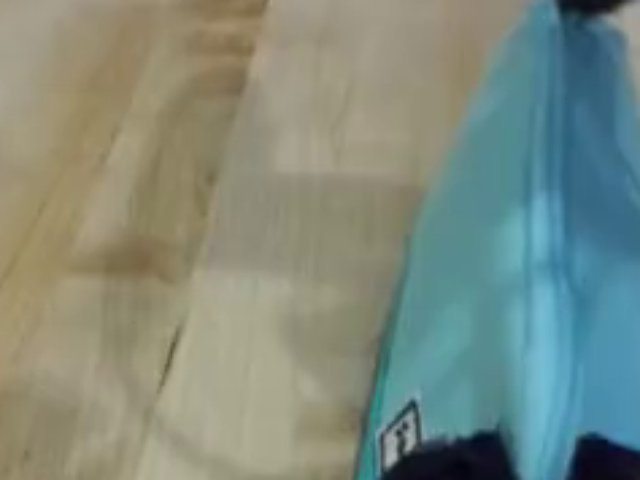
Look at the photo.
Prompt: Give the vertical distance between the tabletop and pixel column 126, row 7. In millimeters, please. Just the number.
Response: 0

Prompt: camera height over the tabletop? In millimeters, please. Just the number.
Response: 246

